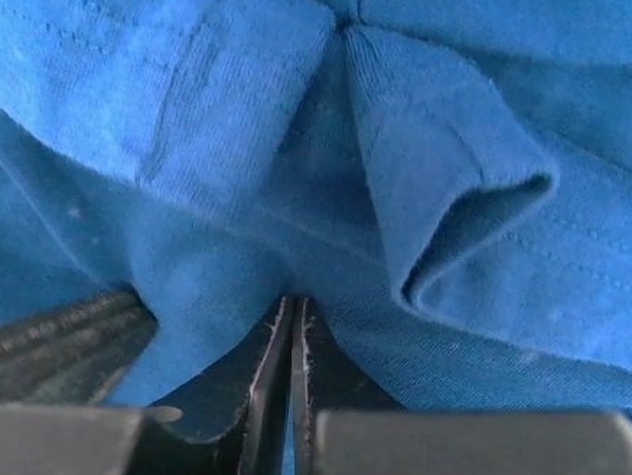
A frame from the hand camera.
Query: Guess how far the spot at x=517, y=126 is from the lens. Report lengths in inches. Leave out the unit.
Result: 3.6
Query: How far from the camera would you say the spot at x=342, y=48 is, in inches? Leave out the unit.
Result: 4.3
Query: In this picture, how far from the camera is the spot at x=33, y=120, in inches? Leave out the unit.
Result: 4.1
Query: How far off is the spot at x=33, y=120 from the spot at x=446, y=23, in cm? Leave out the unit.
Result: 7.8
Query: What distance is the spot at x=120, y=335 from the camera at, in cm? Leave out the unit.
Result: 14.5
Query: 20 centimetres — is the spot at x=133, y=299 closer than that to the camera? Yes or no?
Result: yes
